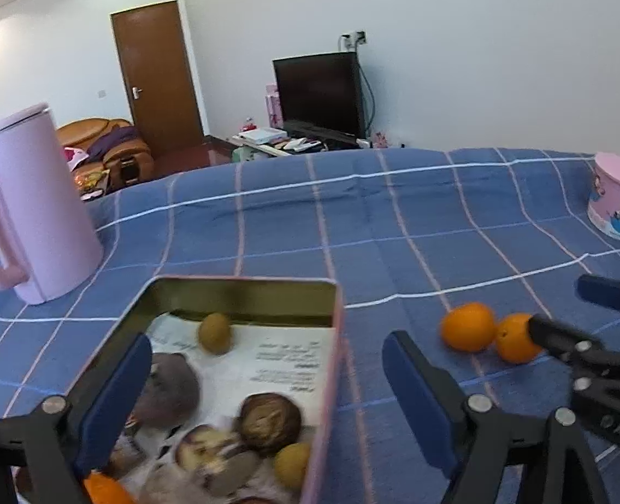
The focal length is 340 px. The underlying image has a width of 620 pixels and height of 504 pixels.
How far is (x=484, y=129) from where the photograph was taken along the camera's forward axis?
3.730 feet

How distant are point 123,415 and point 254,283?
6.41 inches

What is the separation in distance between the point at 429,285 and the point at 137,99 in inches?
169.31

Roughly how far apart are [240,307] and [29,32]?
4557 mm

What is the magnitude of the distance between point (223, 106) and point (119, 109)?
135.2 centimetres

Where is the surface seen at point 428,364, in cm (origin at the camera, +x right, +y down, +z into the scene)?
(3.6, 3.3, 9.1)

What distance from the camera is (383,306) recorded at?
10.36 inches

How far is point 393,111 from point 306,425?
5.283ft

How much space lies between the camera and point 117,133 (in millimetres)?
2906

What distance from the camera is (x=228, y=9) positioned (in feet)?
7.92

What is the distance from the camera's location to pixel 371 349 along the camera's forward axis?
0.23 metres

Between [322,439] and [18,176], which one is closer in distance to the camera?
[322,439]

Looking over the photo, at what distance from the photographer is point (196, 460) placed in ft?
0.43

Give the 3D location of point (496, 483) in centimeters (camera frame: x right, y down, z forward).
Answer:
(4.0, 4.6, 4.8)

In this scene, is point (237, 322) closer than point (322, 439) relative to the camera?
No

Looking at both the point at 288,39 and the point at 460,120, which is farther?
the point at 288,39

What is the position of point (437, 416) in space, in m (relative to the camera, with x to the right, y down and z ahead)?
(0.033, 0.041, 0.072)

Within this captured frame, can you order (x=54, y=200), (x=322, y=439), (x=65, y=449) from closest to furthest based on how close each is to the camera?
(x=65, y=449) → (x=322, y=439) → (x=54, y=200)

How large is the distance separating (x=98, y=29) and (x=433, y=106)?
3915mm

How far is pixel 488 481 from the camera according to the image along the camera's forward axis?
0.160 feet

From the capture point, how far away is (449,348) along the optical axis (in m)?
0.22

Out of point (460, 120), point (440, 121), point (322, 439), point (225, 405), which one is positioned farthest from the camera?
point (440, 121)

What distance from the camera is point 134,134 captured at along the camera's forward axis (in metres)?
3.02
